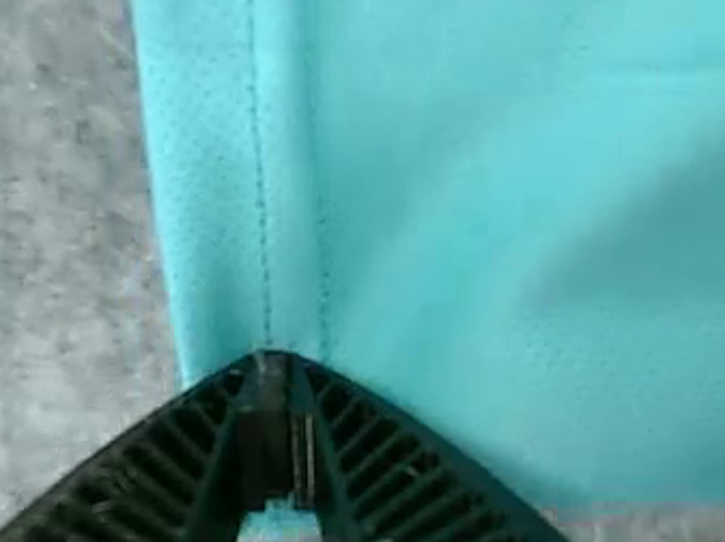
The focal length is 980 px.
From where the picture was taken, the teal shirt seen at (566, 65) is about 11 cm away.
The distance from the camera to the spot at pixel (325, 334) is 12 cm.
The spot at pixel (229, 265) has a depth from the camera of 12 cm.
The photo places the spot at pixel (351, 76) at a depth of 11 cm.
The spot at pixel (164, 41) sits 11 cm from the camera.
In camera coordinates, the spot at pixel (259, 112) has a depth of 11 cm.
